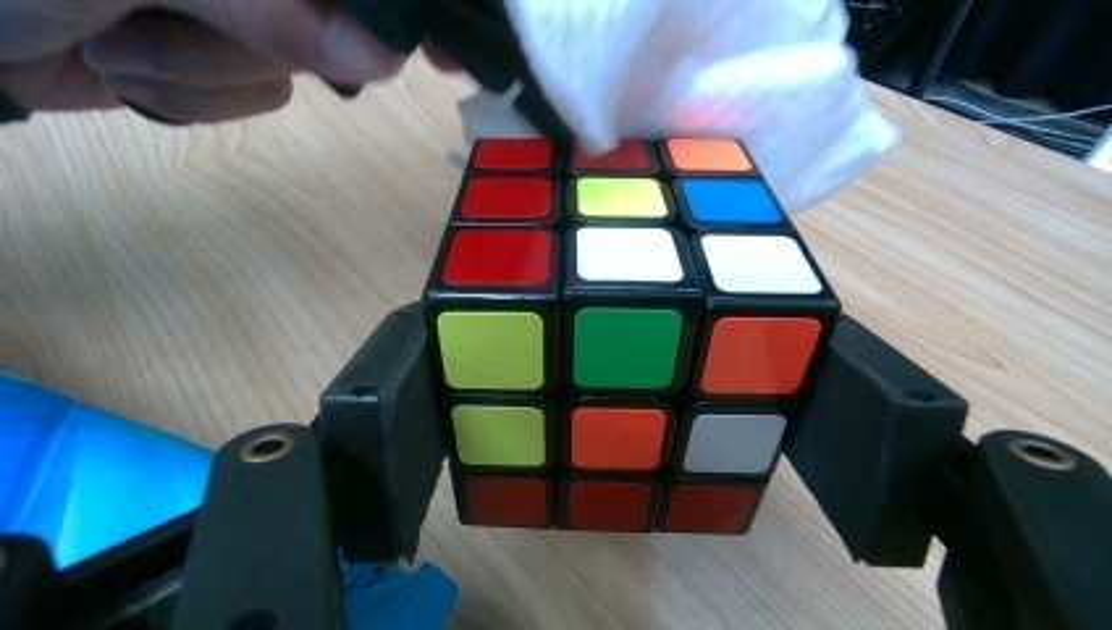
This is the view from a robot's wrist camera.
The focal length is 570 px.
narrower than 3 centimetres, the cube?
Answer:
nope
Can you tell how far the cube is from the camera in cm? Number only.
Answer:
7.5
